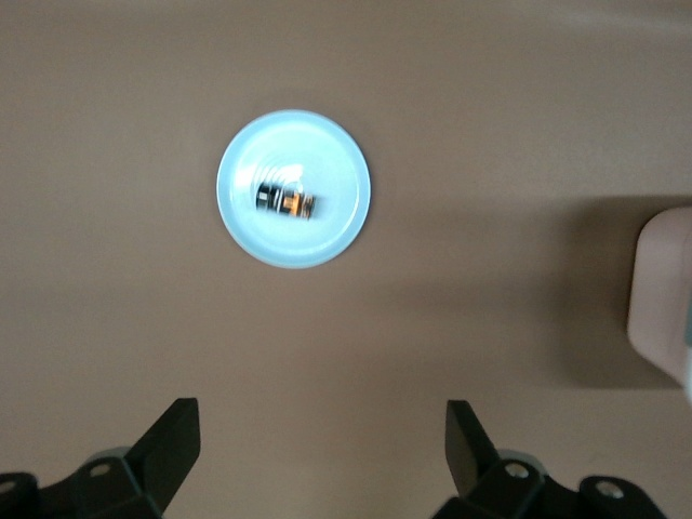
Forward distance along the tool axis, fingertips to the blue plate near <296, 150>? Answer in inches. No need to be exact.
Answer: Roughly 14 in.
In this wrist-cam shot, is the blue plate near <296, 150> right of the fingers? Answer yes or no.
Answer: no
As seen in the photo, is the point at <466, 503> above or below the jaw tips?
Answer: Below.
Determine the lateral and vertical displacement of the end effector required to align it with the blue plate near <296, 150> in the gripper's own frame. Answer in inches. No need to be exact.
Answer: Left by 2 in; up by 7 in.
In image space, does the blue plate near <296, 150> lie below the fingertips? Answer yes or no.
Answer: No.
